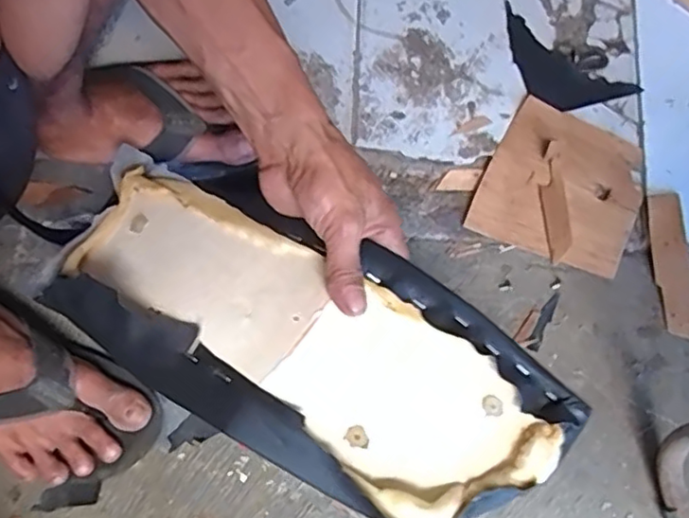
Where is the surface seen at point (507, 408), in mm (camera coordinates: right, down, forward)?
(110, 100, 407)

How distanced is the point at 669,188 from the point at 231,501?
52.6 centimetres

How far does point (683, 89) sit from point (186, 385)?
1.869 feet

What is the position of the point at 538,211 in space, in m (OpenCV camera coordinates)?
(0.196, -0.048, 0.615)

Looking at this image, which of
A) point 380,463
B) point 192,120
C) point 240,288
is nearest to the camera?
point 380,463

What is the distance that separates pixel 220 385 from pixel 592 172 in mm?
428

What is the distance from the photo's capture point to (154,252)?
485mm

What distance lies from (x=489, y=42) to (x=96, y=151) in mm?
408

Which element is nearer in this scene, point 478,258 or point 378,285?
point 378,285

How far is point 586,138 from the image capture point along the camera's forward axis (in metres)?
0.620

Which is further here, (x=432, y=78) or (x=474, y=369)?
(x=432, y=78)

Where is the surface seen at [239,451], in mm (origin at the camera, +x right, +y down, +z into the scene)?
(-96, 177, 566)

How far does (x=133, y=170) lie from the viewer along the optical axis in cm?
53.7

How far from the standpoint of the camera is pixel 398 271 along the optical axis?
426mm

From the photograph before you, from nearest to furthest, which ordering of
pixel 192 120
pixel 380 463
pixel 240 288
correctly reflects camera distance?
pixel 380 463
pixel 240 288
pixel 192 120

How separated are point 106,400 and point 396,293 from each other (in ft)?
0.967

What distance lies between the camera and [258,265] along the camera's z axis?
44.4 cm

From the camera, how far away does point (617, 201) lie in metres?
0.609

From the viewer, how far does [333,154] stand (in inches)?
15.59

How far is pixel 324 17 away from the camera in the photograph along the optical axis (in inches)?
26.06

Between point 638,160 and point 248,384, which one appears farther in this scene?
point 638,160

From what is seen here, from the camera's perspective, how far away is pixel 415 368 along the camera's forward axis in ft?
1.337

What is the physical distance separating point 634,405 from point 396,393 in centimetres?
30.0
